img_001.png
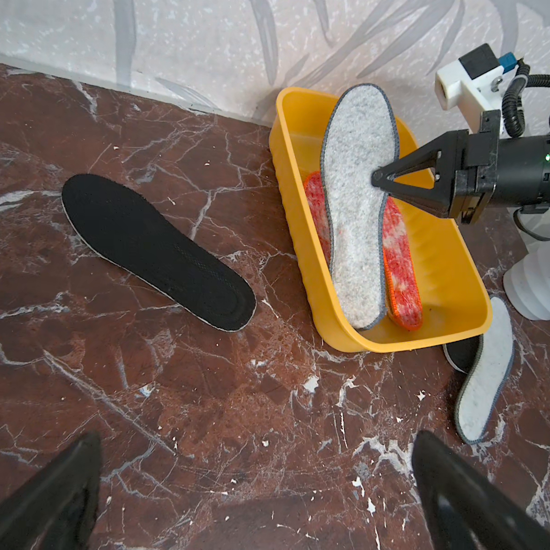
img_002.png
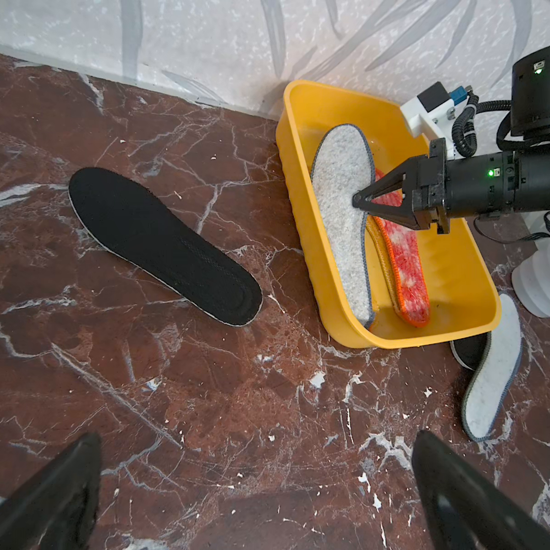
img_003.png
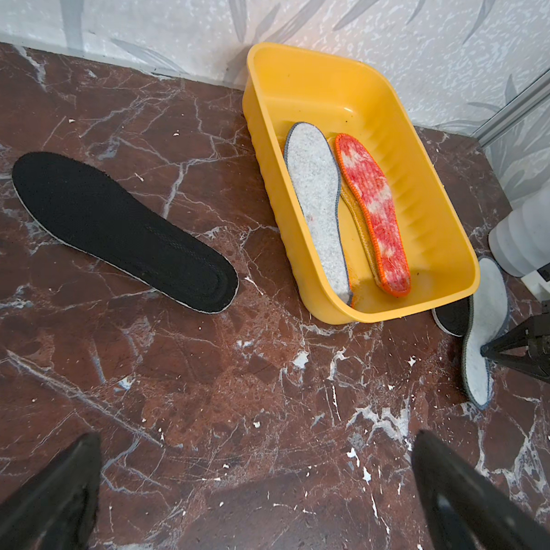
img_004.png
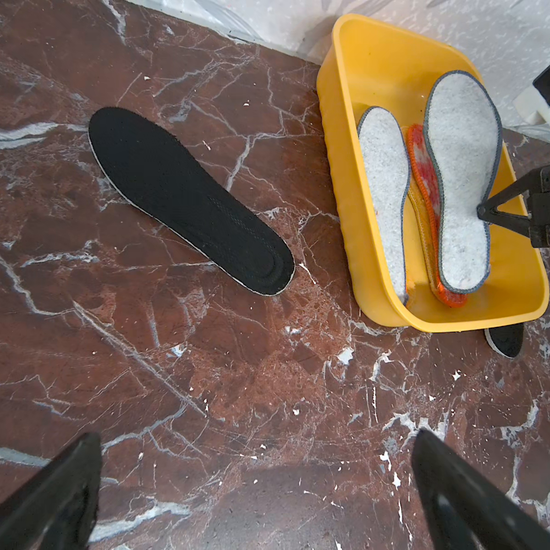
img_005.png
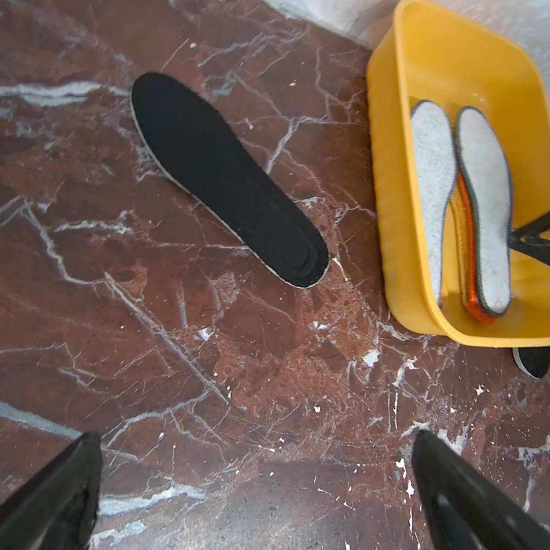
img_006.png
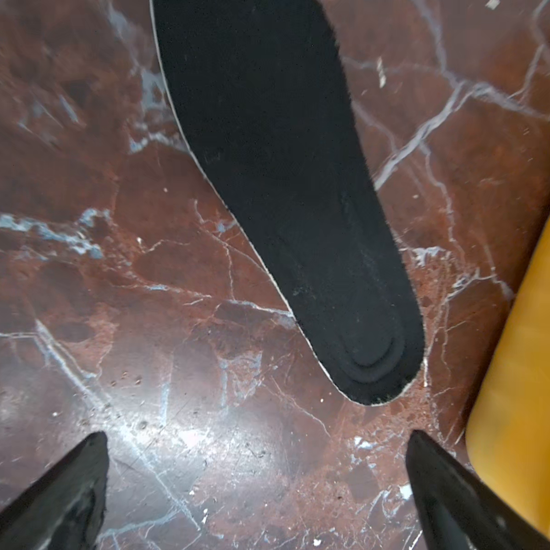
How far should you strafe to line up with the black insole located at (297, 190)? Right by 1.8 cm
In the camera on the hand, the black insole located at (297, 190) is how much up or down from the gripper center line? Up by 5.5 cm
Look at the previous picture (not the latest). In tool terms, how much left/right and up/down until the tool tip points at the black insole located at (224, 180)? Left by 3.2 cm / up by 3.0 cm
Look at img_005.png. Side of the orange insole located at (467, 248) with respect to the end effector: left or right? Right
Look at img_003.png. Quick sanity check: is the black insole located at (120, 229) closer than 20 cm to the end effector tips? No
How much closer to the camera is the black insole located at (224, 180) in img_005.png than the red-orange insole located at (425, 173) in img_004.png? 11.7 cm
